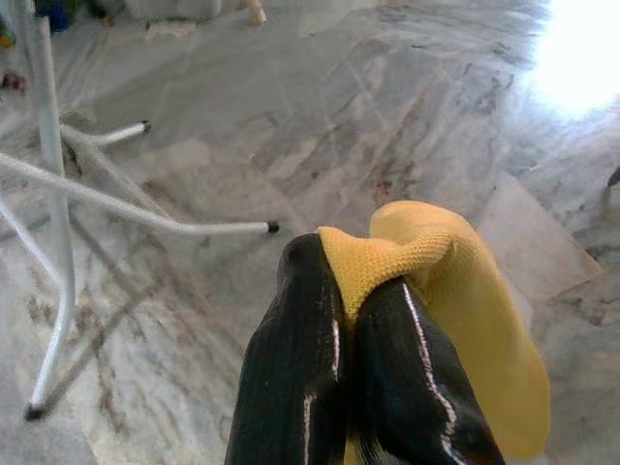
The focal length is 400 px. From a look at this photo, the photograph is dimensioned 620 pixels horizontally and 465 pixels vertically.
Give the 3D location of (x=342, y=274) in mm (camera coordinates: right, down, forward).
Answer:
(5, 8, 71)

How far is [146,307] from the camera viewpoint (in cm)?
86.2

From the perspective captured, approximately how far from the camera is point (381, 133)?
3.683 ft

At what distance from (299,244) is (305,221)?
881 mm

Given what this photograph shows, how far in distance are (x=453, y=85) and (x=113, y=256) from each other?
1098mm

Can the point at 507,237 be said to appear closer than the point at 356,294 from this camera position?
No

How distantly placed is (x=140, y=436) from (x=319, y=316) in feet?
2.686

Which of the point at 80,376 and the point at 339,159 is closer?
the point at 80,376

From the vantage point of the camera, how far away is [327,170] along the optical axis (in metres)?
1.046

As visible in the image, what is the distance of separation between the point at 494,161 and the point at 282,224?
59.6 cm

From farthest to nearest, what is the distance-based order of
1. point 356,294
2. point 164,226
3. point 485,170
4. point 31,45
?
1. point 485,170
2. point 164,226
3. point 31,45
4. point 356,294

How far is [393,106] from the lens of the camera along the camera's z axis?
3.894 feet

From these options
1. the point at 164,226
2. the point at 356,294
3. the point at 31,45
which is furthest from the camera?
the point at 164,226

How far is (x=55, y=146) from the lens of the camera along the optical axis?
56.5 cm

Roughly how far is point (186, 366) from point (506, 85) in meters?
1.219

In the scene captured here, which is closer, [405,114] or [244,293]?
[244,293]

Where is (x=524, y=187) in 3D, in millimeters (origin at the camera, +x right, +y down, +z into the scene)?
(542, -116, 1008)

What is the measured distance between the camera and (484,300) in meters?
0.104

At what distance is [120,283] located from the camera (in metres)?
0.893

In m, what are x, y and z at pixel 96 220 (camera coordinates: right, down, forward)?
(-0.548, -0.031, 0.992)

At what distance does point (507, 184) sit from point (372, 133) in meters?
0.383

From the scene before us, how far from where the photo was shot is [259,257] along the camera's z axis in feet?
3.026

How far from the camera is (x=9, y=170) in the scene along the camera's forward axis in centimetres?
49.7
